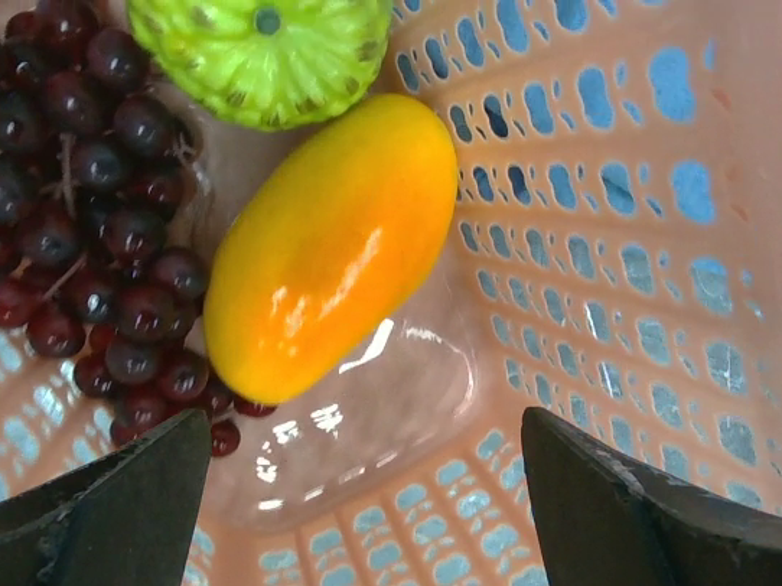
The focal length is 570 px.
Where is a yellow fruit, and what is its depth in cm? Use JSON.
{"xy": [341, 234], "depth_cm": 17.7}
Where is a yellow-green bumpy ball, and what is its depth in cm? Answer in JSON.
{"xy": [267, 64], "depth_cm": 15.4}
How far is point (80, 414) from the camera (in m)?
0.200
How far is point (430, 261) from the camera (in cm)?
20.1
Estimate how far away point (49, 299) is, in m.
0.177
